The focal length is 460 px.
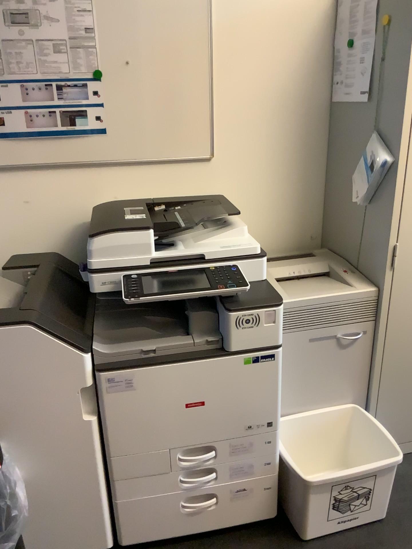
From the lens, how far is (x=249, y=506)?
165 centimetres

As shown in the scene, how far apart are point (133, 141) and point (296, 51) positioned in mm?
747

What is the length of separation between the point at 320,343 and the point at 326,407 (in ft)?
1.01

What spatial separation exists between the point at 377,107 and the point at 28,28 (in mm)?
1243

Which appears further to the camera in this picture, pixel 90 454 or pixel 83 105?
pixel 83 105

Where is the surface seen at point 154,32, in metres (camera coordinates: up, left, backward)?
(0.87, 0.19, -1.67)

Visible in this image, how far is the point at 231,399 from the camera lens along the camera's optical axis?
146 centimetres

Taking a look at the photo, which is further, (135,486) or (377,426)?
(377,426)

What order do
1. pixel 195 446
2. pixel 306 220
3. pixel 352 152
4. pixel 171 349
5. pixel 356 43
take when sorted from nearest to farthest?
1. pixel 171 349
2. pixel 195 446
3. pixel 356 43
4. pixel 352 152
5. pixel 306 220

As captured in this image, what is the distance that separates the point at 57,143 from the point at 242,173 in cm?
75

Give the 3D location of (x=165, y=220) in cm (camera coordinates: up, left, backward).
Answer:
(16, 13, -154)

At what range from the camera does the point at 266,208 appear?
6.64 ft

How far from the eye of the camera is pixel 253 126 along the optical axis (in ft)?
6.18

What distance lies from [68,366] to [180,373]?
33cm

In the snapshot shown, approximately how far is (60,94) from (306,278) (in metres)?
1.16

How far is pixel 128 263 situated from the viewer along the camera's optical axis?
56.1 inches

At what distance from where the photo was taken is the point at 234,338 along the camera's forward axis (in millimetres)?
1392

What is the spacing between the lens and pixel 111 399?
1386mm

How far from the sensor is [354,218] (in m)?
1.84

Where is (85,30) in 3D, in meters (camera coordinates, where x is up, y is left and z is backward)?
(0.84, 0.42, -1.61)

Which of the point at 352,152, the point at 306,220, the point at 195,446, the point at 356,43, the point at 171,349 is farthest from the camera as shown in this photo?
the point at 306,220

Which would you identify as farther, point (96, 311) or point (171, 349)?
point (96, 311)

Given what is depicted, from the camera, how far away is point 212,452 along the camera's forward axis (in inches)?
60.6
